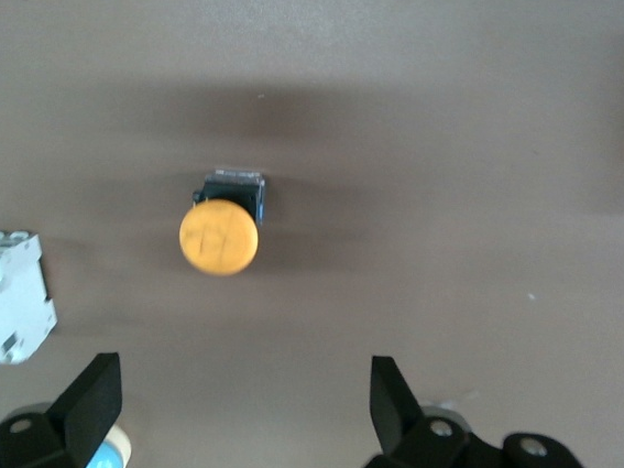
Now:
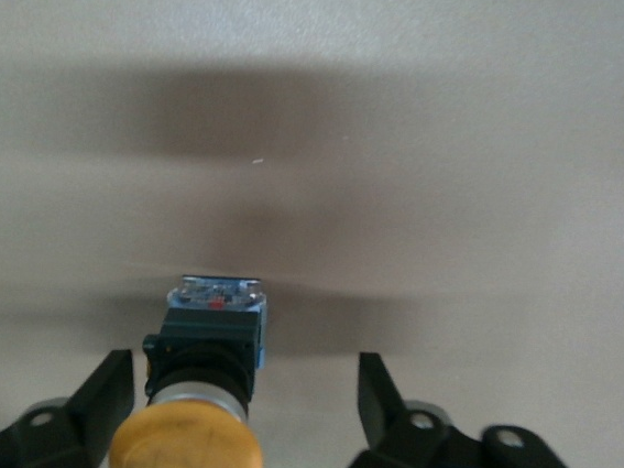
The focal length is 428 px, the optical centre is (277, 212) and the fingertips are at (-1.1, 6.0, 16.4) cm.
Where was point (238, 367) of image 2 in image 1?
[246, 204]
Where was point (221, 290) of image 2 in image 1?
[238, 176]
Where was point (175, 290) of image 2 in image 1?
[209, 175]
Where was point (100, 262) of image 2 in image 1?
[163, 160]
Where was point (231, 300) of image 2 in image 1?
[243, 180]
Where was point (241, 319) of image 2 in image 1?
[249, 187]
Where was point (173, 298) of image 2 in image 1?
[208, 178]
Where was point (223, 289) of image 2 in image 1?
[239, 176]
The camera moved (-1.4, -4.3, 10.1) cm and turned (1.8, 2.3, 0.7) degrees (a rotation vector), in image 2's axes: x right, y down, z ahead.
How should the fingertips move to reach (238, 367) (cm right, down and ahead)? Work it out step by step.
In image 1: (246, 204)
Lens distortion: small
Corrected for the turn = (246, 204) rotated by (-1.8, -2.3, -0.7) degrees = (229, 218)
Parallax in y = 218 - 367 = -149 px
Pixels from centre = 218 - 212 = 6 px
Depth = (focal length * move down - pixels from centre * move ahead) / parallax = (428 * (-4.3) - 6 * 10.1) / (-149) = (-1840.4 - 60.6) / (-149) = -1901 / (-149) = 12.8 cm
Right of the camera = (x - centre x) * depth / focal length = (238 - 277) * 12.8 / 428 = -1.2 cm
Down from the camera = (y - centre y) * depth / focal length = (367 - 212) * 12.8 / 428 = 4.6 cm
From the fingertips = (right, down, depth) - fingertips = (-1.2, 4.6, 12.8) - (-1.1, 6.0, 16.4) = (-0.1, -1.4, -3.6) cm
Would the fingertips close on that exact spot? maybe
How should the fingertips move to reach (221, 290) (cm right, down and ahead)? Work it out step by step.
In image 1: (238, 176)
Lens distortion: small
Corrected for the turn = (238, 176) rotated by (-1.8, -2.3, -0.7) degrees = (220, 190)
Parallax in y = 190 - 290 = -100 px
Pixels from centre = 190 - 212 = -22 px
Depth = (focal length * move down - pixels from centre * move ahead) / parallax = (428 * (-4.3) - (-22) * 10.1) / (-100) = (-1840.4 - (-222.2)) / (-100) = -1618.2 / (-100) = 16.2 cm
Right of the camera = (x - centre x) * depth / focal length = (221 - 277) * 16.2 / 428 = -2.1 cm
Down from the camera = (y - centre y) * depth / focal length = (290 - 212) * 16.2 / 428 = 3.0 cm
From the fingertips = (right, down, depth) - fingertips = (-2.1, 3.0, 16.2) - (-1.1, 6.0, 16.4) = (-1.0, -3.0, -0.2) cm
Would the fingertips close on that exact spot? no
